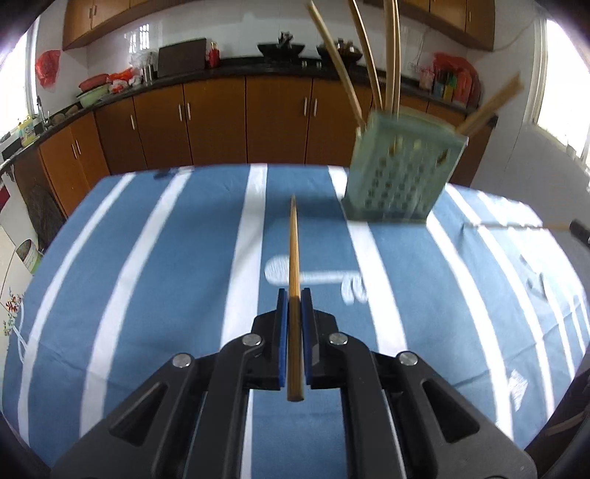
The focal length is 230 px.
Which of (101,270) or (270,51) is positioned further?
(270,51)

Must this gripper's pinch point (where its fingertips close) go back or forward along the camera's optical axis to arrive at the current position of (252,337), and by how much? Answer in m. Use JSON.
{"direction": "back", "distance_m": 0.054}

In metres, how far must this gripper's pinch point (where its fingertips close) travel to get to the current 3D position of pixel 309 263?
0.10

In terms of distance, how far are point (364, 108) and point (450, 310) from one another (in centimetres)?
133.4

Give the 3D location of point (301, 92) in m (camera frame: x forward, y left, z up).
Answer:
(1.091, -0.043, 0.840)

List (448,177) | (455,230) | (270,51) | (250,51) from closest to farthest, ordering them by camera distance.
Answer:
(448,177), (455,230), (270,51), (250,51)

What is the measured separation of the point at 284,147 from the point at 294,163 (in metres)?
0.13

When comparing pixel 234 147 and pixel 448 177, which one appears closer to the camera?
pixel 448 177

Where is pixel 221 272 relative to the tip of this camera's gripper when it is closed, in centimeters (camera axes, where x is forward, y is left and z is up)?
(8.3, 7.1, 0.3)

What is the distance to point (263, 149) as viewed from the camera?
134.2 centimetres

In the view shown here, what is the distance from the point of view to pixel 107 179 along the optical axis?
0.33 metres

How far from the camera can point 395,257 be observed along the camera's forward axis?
24.5cm

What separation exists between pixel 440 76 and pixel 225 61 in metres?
1.77

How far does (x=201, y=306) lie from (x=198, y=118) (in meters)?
1.33

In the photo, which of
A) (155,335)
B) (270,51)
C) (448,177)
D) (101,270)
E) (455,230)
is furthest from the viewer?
(270,51)

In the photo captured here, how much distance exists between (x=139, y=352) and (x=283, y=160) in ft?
4.63

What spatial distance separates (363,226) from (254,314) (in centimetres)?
17.3

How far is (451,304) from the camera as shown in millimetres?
199

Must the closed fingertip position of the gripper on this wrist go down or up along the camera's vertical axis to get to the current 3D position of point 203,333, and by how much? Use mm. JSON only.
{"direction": "down", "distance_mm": 43}

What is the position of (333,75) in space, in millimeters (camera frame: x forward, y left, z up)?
(1016, -221, 928)

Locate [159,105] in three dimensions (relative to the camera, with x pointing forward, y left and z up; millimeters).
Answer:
(1021, 821, 824)

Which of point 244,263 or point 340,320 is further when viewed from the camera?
point 244,263

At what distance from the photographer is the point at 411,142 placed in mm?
200

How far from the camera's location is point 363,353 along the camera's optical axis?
0.07 metres

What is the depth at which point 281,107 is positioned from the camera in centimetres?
115.2

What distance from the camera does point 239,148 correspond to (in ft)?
4.33

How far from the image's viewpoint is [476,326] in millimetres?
177
